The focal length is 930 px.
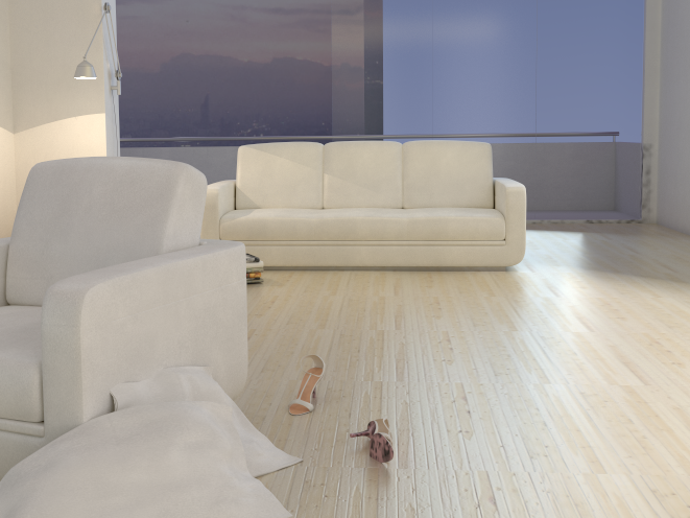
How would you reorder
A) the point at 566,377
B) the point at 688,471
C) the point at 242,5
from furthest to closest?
the point at 242,5 > the point at 566,377 > the point at 688,471

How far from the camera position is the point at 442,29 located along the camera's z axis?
904cm

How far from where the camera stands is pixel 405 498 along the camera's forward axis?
2398 mm

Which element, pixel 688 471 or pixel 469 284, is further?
pixel 469 284

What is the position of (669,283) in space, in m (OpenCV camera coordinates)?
(1.93, 0.14, 5.67)

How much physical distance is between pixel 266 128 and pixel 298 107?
0.72 meters

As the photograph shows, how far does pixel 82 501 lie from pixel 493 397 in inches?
65.5

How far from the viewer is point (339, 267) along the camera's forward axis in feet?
20.5

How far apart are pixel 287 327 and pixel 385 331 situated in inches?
18.7

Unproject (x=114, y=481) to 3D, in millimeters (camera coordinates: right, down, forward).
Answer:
(-524, 506, 2098)

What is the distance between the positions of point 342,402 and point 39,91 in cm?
450

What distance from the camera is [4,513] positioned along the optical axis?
2.05 meters

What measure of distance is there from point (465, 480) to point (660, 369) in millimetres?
1478

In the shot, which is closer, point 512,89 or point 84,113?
point 84,113

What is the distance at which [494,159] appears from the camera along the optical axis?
30.2ft

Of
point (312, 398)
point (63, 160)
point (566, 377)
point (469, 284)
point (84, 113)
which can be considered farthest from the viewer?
point (84, 113)

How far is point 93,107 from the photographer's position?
22.0ft

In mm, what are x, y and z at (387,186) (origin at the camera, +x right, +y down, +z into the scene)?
(306, -523, 6680)

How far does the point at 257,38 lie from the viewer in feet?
48.3

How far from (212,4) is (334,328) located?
35.5 ft

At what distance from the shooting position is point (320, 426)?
2.97 meters

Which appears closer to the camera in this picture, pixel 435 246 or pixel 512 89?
pixel 435 246

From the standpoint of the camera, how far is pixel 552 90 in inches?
357
